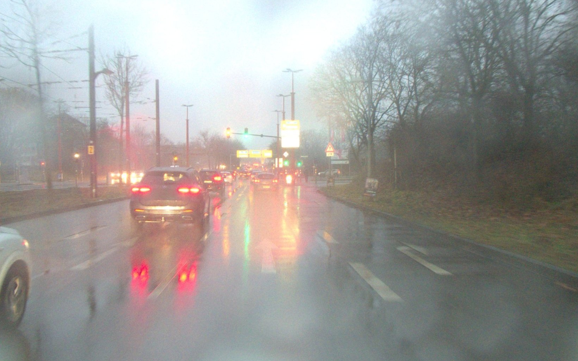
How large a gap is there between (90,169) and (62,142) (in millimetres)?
1851

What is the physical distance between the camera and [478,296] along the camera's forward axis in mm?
7396

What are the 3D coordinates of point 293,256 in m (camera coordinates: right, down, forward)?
(0.49, 8.36, 65.21)

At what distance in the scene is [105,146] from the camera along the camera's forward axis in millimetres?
28379

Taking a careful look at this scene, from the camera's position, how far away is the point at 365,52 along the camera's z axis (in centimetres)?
4186

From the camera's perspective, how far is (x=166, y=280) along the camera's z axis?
13.5 m

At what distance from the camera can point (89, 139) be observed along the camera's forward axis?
28132 mm

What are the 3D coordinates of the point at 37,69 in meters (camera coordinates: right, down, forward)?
(-9.67, -4.09, 21.63)

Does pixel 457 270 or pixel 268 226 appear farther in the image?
pixel 268 226

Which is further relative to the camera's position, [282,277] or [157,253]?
[282,277]

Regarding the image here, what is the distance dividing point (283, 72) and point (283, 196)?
535 inches

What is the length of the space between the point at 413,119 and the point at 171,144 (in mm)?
32108

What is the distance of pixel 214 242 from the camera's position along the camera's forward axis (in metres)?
13.6

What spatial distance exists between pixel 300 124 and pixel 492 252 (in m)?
54.2

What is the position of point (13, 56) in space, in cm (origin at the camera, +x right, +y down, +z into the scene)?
(-1006, -434, 2055)

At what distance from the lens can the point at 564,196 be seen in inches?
669

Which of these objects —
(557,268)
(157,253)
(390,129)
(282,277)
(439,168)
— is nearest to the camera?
(557,268)

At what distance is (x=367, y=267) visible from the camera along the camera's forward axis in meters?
9.68

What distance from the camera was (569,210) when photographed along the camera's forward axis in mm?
15374

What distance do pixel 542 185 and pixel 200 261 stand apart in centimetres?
1175

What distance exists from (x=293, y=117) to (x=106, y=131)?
38187 millimetres

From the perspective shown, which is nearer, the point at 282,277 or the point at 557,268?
the point at 557,268

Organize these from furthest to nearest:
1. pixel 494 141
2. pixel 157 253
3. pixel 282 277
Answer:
pixel 282 277 > pixel 494 141 > pixel 157 253
